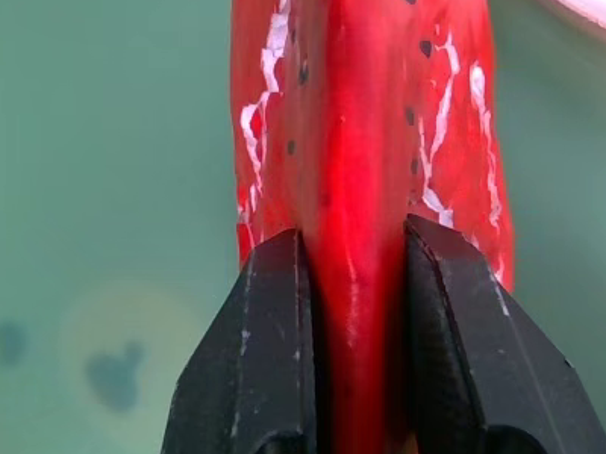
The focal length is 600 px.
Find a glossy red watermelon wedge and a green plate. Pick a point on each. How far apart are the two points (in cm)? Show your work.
Glossy red watermelon wedge: at (362, 56), depth ≈ 7.4 cm
Green plate: at (32, 330), depth ≈ 15.3 cm
Difference in the image plane ≈ 9.2 cm
Depth difference = 15.3 − 7.4 = 7.9 cm
Distance = √(difference in the image plane² + depth difference²) = √(9.2² + 7.9²) = 12.1 cm
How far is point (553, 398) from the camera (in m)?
0.06
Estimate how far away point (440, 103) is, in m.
0.10
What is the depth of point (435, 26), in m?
0.10
